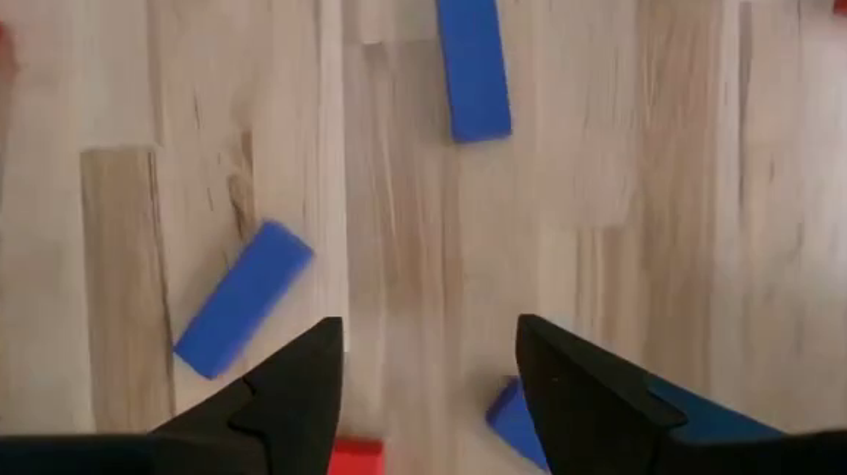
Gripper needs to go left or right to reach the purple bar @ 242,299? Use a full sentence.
The purple bar @ 242,299 lies to the gripper's left.
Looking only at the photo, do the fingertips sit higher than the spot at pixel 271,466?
Yes.
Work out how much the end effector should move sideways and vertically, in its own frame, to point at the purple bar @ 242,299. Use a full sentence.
To center the purple bar @ 242,299 on the tool axis, the gripper moves 7.8 cm left and 4.0 cm down.
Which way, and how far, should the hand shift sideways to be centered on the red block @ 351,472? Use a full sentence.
The side-to-side move that centers the gripper on the red block @ 351,472 is 2.9 cm left.
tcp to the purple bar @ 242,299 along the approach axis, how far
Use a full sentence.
Along the tool axis, the purple bar @ 242,299 sits beyond the tool tip by 10.0 cm.
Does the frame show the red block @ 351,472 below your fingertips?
Yes.
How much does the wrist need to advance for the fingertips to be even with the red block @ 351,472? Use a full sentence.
Along the gripper's pointing direction, the red block @ 351,472 lies ahead of the fingertips by 7.2 cm.
